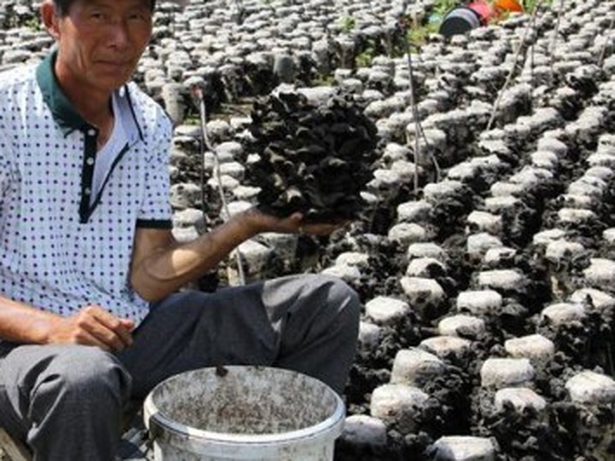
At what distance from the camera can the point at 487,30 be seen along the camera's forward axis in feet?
32.0

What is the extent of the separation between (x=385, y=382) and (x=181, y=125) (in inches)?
129

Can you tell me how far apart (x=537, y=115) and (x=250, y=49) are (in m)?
2.47

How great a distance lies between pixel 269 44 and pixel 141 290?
604cm

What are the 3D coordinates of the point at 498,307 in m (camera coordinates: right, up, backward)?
(0.62, -0.25, -3.90)

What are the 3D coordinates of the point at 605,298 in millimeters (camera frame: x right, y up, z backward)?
(982, -226, -3960)

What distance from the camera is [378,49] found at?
9542mm

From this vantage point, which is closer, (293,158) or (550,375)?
(293,158)

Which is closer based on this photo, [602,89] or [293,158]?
[293,158]

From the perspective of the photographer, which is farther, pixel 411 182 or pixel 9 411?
pixel 411 182

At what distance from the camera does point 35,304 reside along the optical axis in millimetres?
2539

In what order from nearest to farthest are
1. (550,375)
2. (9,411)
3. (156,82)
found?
1. (9,411)
2. (550,375)
3. (156,82)

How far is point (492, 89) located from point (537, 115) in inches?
39.0

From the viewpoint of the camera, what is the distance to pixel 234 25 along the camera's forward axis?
380 inches

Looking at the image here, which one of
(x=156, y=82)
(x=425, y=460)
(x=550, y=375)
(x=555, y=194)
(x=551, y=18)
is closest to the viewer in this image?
(x=425, y=460)

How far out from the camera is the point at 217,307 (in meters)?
2.64

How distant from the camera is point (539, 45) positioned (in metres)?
9.24

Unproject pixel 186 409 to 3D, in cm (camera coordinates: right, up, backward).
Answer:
(-26, -38, -249)

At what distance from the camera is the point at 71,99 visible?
254 centimetres

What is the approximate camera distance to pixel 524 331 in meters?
3.95

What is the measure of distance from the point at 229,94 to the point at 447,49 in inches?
82.2

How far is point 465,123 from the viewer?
6372 millimetres

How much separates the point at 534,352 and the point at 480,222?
1.22 m
